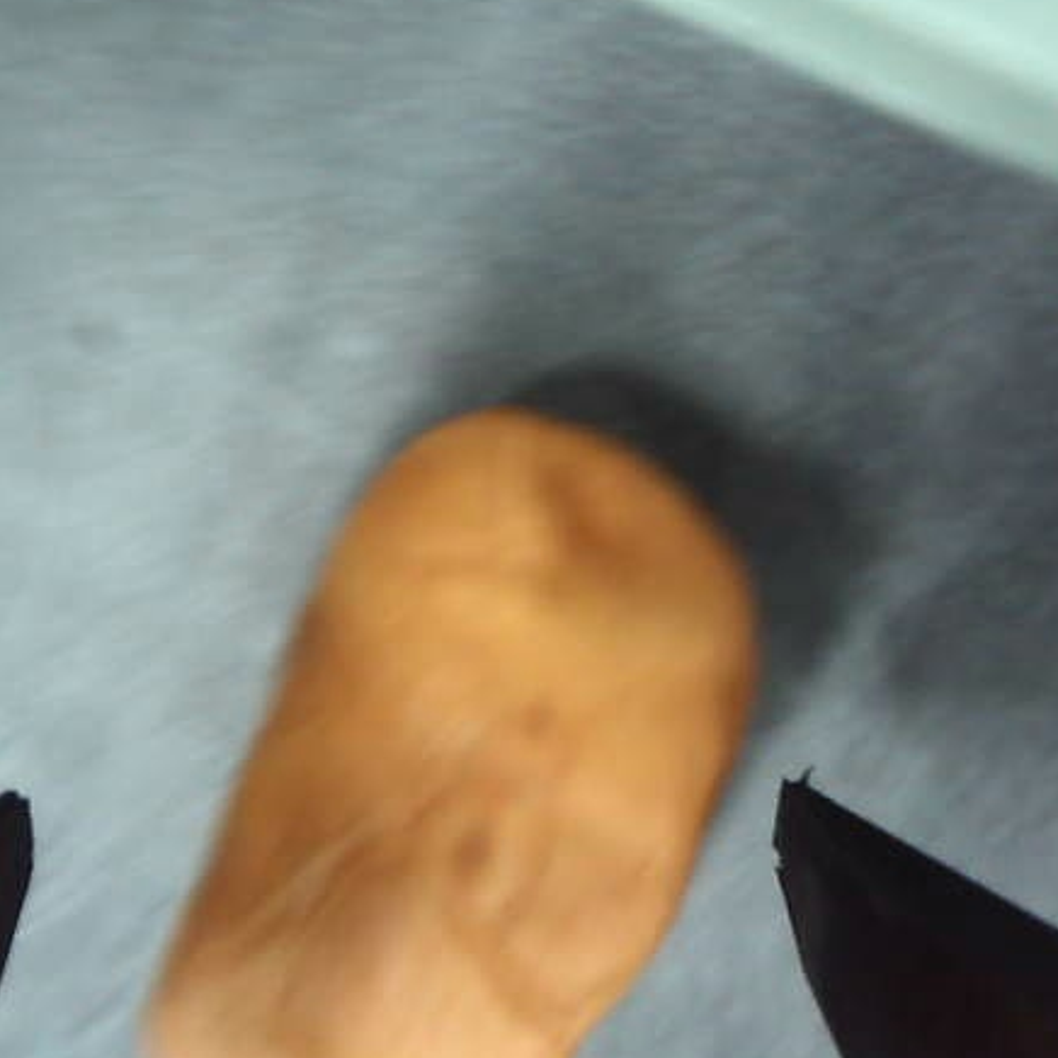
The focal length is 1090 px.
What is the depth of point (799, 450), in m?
0.14
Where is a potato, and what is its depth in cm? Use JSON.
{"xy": [488, 765], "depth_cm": 10.8}
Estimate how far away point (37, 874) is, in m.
0.18
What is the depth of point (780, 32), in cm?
13.3
